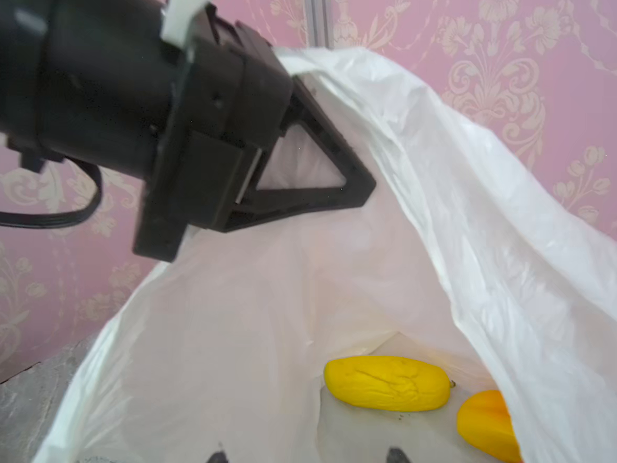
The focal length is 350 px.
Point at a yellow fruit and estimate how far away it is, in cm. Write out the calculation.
Position in the image: (393, 384)
Edges: (324, 379), (449, 387)
Size in pixels = √((449 − 324)² + (387 − 379)²) = 125 px
Physical size ≈ 12.1 cm
Distance from the camera = focal length × physical size ÷ size in pixels = 350 × 12.1 ÷ 125 = 33.9 cm
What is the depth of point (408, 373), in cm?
34.2
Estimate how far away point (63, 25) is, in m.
0.093
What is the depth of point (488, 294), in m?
0.120
